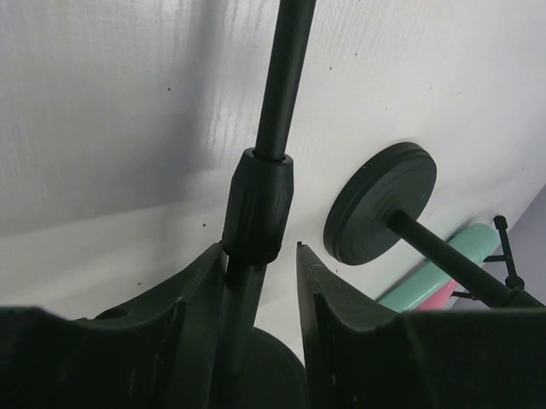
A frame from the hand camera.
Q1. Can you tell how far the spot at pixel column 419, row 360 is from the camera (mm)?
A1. Approximately 33 millimetres.

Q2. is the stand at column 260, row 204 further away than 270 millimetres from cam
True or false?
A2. False.

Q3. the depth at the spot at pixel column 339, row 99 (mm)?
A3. Approximately 177 millimetres.

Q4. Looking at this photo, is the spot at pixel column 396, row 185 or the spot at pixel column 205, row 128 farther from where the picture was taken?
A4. The spot at pixel column 396, row 185.

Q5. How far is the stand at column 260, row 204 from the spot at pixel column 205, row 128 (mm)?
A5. Approximately 50 millimetres.

